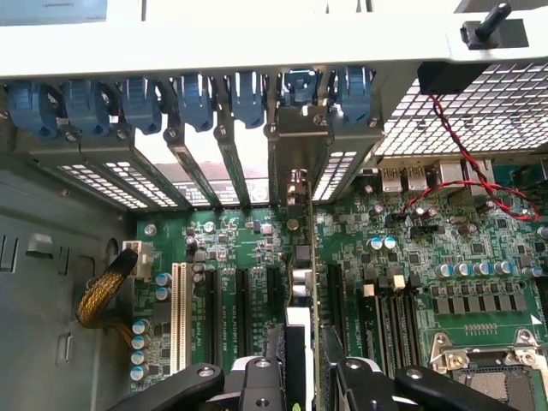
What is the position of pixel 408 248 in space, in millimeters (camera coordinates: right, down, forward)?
(95, 27, 235)

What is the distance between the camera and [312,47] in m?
0.097

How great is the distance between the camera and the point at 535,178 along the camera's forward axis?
0.762 feet

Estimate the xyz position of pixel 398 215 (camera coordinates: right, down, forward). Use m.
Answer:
(0.083, 0.004, 0.223)

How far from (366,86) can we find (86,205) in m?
0.160

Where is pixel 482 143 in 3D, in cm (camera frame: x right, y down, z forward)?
(12.6, -4.0, 20.1)

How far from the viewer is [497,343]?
0.720ft

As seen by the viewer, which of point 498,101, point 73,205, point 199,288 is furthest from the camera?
point 199,288

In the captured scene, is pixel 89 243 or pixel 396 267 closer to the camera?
pixel 89 243

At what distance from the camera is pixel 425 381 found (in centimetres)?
8.7

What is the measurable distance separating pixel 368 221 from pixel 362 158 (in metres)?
0.090

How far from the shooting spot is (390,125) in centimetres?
17.2

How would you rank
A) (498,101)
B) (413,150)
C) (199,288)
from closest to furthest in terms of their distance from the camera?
1. (498,101)
2. (413,150)
3. (199,288)

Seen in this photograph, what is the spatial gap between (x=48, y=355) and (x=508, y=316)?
0.886 feet

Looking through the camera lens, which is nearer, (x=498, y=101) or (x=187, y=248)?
(x=498, y=101)

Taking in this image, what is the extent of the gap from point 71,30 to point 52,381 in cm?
15.0

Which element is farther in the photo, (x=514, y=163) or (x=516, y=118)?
(x=514, y=163)

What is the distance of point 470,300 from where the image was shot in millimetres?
223

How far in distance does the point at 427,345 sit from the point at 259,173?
6.26 inches

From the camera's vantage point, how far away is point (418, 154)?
0.214 m

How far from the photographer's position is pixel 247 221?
0.785 feet

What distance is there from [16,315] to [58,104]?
86 millimetres

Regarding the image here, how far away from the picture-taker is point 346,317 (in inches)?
8.76
